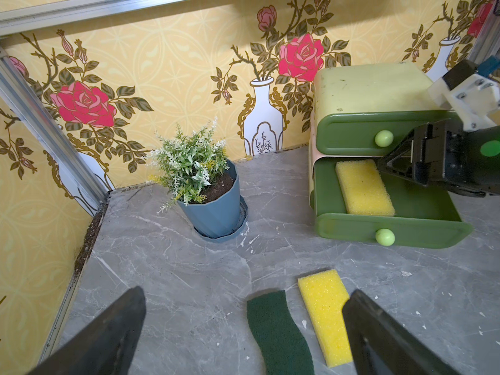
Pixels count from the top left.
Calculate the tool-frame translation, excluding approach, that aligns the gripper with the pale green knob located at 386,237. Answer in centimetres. Right 19.2 cm and down 9.9 cm.
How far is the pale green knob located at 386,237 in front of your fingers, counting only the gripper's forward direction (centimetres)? 15.3 cm.
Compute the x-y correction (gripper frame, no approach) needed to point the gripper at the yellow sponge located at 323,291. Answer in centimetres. Right 13.6 cm and down 21.8 cm.
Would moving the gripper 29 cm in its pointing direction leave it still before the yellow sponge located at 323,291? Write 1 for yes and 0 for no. 0
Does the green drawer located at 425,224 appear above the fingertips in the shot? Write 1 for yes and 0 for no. 1.
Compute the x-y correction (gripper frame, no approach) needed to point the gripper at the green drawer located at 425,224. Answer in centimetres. Right 22.8 cm and down 7.3 cm.
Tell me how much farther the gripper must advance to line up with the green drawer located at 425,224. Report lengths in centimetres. 14.6 cm.
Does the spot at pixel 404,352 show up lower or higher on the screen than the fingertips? Lower.
